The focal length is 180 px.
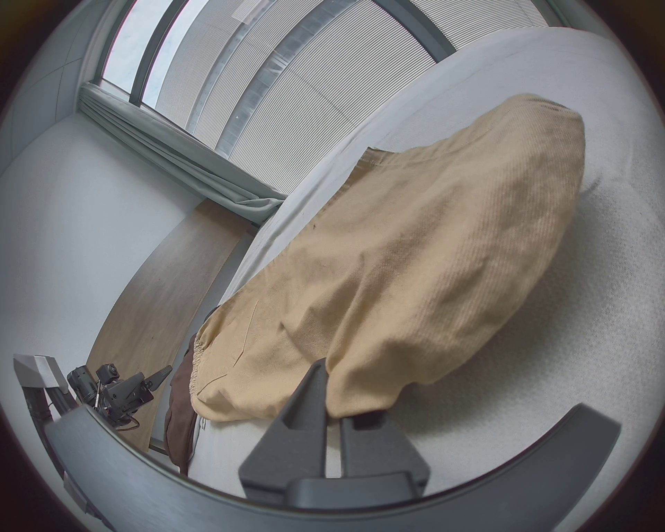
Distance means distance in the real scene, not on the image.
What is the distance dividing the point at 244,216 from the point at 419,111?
3.862ft

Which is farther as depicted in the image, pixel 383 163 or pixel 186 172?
pixel 186 172

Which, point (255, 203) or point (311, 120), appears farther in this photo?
point (255, 203)

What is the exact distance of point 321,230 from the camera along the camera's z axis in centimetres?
20.1

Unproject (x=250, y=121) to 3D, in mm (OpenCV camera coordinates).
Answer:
(-476, -849, 816)

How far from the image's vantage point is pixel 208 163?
2.953 ft

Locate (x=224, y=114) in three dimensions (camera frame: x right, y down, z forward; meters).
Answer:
(-0.645, -0.916, 0.770)

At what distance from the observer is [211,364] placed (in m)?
0.192

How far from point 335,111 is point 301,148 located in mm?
286

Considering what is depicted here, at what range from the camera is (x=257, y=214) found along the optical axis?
112.9 cm

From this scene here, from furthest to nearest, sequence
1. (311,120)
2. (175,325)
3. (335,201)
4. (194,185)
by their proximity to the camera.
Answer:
1. (194,185)
2. (311,120)
3. (175,325)
4. (335,201)

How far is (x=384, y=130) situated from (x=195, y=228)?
116.5cm

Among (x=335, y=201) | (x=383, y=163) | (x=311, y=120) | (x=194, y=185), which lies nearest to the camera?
(x=383, y=163)

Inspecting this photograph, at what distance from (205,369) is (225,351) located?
0.061 metres

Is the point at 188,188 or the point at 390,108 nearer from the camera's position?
the point at 390,108

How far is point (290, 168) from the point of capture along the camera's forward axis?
1.022 metres

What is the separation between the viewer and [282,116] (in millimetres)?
803

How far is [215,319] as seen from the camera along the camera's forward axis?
275mm

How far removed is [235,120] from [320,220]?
114.8 centimetres

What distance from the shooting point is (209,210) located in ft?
3.489

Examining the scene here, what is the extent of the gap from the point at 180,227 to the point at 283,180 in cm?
71.7

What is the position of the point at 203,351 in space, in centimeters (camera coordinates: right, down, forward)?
(-22.2, 14.6, 25.1)

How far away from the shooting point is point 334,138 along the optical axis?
88.6 centimetres
